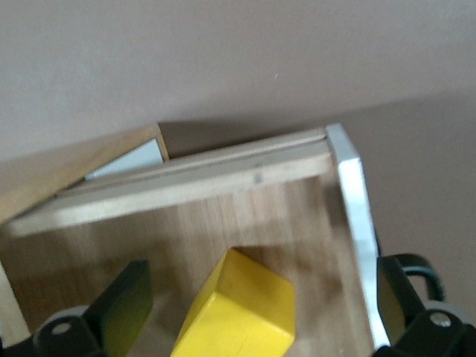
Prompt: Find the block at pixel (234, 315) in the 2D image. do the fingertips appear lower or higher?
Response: In the 2D image, the fingertips appear higher than the block at pixel (234, 315).

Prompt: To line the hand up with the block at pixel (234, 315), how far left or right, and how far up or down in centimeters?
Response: Move 1.6 centimeters left and 3.9 centimeters down to align with the block at pixel (234, 315).

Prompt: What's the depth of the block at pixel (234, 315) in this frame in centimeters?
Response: Somewhere near 19.2 centimeters.

